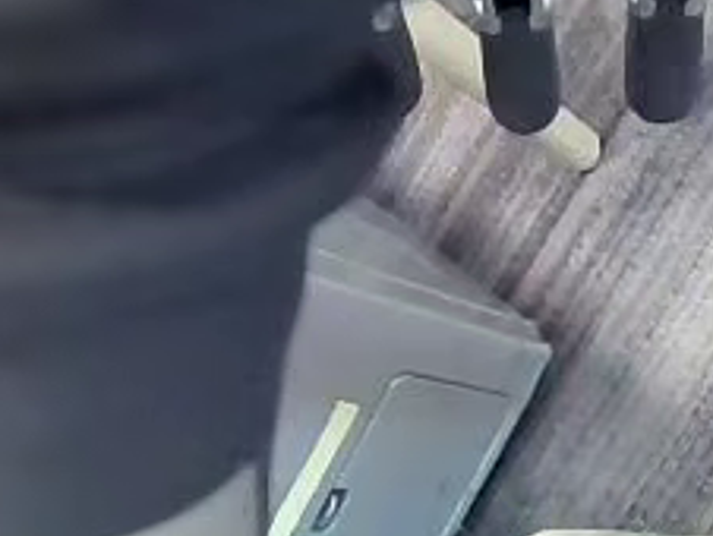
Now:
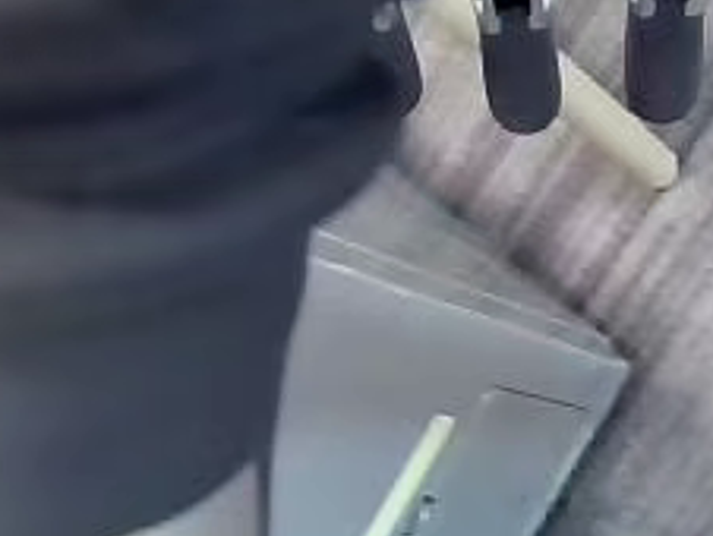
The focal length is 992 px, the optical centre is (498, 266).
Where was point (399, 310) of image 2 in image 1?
hidden
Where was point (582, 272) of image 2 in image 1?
[510, 258]
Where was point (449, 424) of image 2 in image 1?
[353, 411]
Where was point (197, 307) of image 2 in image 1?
on the gripper
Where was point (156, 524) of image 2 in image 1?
on the gripper
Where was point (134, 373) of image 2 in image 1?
on the gripper
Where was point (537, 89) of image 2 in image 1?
on the gripper
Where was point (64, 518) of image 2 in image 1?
on the gripper
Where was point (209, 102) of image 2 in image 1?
on the gripper
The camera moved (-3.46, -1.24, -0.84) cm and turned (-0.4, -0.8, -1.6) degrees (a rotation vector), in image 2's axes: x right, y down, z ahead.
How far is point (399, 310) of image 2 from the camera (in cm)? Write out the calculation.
In image 1: hidden, so can't triangulate
Depth ≈ 38.3 cm
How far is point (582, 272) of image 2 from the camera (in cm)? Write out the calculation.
In image 1: (510, 258)
Lens distortion: small
Without the rotation = (510, 258) rotated by (0.4, 0.8, 1.6) degrees = (524, 252)
Disparity in x = 524 - 582 = -58 px
Pixels from centre = 524 - 498 = 26 px
Depth = (focal length * move right - pixels from centre * move ahead) / disparity = (992 * (-3.46) - 26 * (-0.84)) / (-58) = (-3432.32 - (-21.84)) / (-58) = -3410.48 / (-58) = 58.8 cm
